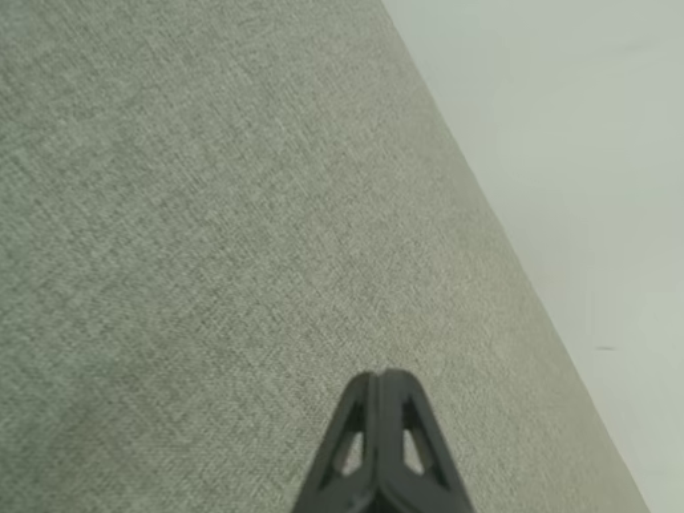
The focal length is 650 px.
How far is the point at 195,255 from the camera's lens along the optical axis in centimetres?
16.3

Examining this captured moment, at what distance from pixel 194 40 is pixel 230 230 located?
0.060m

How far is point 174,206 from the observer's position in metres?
0.164

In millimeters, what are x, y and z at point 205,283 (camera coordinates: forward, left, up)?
(162, 34, -7)

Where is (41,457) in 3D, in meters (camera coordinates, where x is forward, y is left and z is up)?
(0.116, 0.054, -0.036)

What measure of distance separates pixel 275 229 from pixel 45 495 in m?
0.099

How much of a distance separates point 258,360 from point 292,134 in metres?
0.086

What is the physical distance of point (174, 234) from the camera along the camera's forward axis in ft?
0.526

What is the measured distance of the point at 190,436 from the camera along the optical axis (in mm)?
142

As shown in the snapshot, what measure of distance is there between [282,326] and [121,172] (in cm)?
5.7

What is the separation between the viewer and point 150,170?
6.36 inches

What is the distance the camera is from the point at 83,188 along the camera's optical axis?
5.68 inches

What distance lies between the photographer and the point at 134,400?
0.135 metres

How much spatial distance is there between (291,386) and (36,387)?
69 mm

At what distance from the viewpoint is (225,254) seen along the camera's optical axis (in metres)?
0.172

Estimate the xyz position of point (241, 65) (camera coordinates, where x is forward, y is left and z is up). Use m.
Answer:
(0.212, 0.032, 0.059)

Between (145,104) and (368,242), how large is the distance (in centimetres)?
9.5

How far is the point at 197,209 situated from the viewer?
0.556 ft
